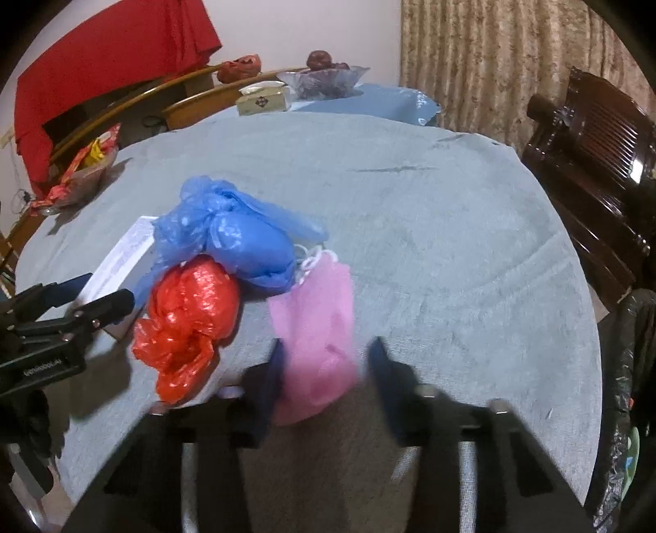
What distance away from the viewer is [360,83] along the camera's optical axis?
741mm

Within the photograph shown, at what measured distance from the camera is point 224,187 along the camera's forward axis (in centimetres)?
13.3

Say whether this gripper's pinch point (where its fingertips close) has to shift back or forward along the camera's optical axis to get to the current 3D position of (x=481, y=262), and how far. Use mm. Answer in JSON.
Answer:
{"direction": "forward", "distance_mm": 24}

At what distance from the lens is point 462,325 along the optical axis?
0.126 meters

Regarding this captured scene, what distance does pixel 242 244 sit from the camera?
4.56 inches

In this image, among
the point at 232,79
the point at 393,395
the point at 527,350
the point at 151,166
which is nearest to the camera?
the point at 393,395

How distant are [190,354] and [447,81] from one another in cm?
238.3

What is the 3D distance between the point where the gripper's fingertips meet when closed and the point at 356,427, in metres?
0.044

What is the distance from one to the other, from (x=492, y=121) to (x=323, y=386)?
86.67 inches

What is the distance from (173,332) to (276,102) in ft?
1.813

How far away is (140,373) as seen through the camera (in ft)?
0.396

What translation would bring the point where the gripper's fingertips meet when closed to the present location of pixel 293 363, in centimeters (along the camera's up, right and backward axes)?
(-0.2, -1.7, 1.8)

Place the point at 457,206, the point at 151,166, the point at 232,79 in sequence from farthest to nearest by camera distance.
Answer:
1. the point at 232,79
2. the point at 151,166
3. the point at 457,206

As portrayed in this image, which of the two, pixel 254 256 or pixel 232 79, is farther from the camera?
pixel 232 79

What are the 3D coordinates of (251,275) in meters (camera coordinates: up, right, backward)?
(0.002, -0.039, -0.125)

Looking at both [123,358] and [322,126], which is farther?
[322,126]

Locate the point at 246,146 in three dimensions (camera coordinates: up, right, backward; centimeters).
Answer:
(20.5, -12.6, -33.3)

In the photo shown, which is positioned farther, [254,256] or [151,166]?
[151,166]

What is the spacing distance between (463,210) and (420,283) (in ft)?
0.316

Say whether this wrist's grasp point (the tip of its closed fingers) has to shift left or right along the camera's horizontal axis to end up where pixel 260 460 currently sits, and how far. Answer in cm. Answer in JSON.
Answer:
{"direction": "left", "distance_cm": 3.2}

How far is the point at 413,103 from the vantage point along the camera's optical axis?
0.622 metres

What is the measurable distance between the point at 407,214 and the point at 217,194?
14.1 centimetres

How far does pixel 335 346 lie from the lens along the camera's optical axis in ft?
0.381

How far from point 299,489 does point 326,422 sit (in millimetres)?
36

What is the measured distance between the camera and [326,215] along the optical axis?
0.198 metres

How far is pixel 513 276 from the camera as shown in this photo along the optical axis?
0.140 m

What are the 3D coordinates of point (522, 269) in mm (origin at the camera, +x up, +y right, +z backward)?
(8, 138, -140)
